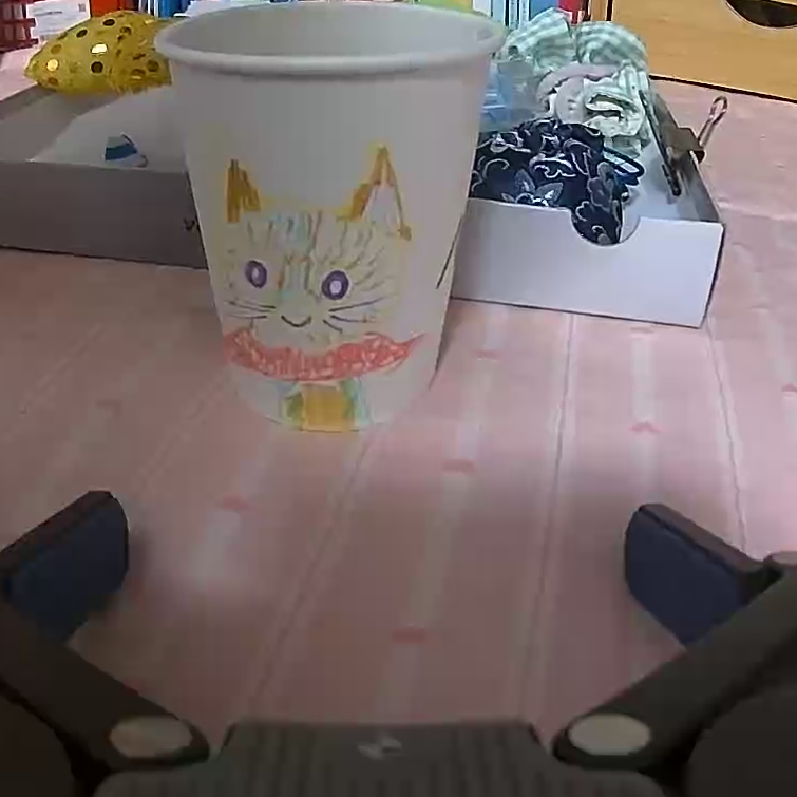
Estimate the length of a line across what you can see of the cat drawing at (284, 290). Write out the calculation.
True span ≈ 3.9 cm
Edge pixels: (222, 292), (401, 287)
Apparent span = sqrt((401 - 222)^2 + (292 - 287)^2) = 179 px
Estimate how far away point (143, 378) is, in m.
0.20
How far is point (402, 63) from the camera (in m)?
0.14
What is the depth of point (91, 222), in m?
0.25
